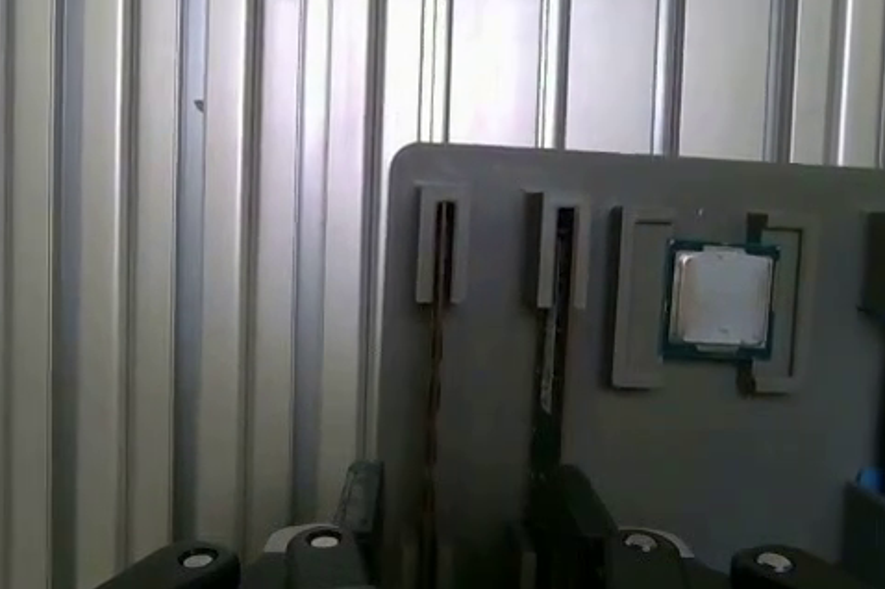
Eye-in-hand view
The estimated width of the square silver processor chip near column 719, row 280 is 3 centimeters.
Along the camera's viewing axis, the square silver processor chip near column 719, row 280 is 23 centimeters out.
